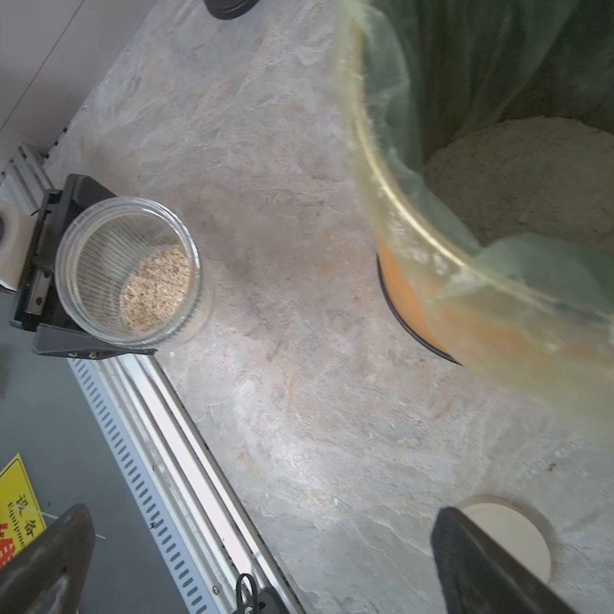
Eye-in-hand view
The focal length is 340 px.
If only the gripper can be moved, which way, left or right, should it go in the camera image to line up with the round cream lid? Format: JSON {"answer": "right"}
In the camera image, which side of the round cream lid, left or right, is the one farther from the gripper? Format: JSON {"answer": "right"}
